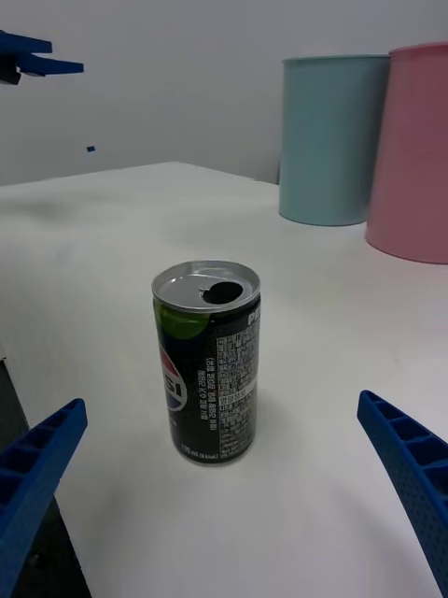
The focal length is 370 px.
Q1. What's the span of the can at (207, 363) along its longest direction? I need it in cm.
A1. 11.2 cm

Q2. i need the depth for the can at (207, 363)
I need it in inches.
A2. 6.6 in

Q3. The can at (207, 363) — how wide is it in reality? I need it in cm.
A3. 4.8 cm

